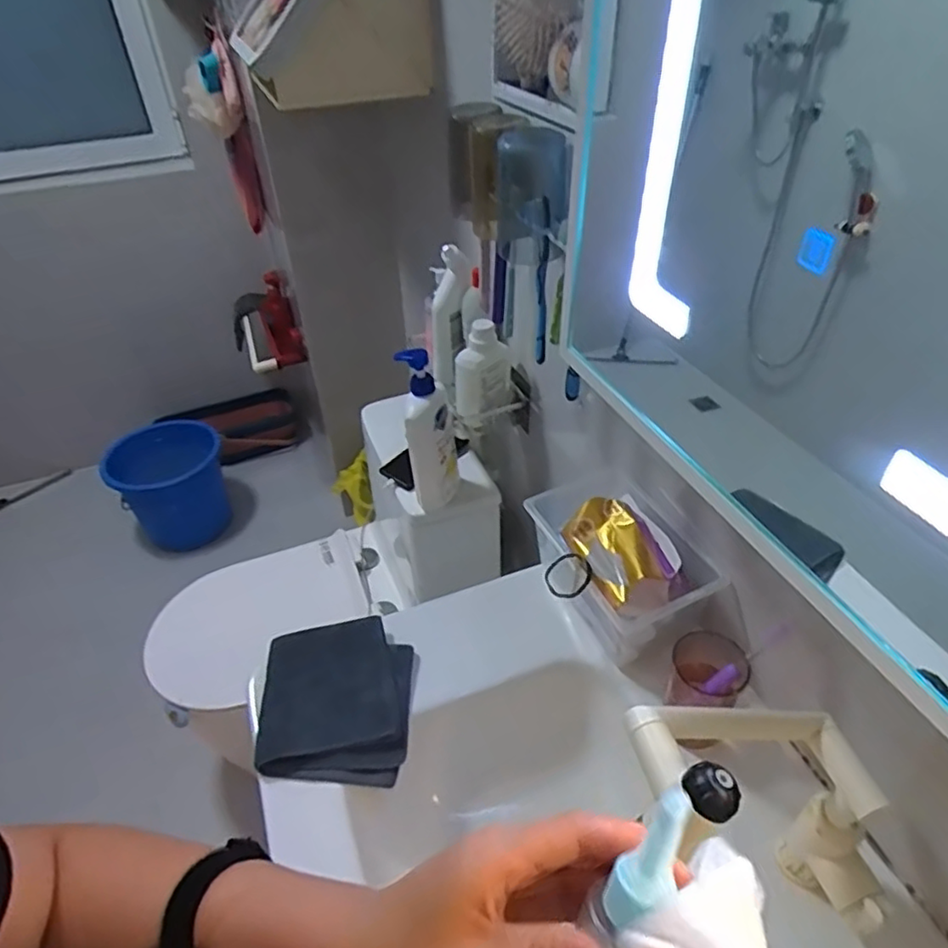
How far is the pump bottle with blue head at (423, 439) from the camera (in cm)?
98.7
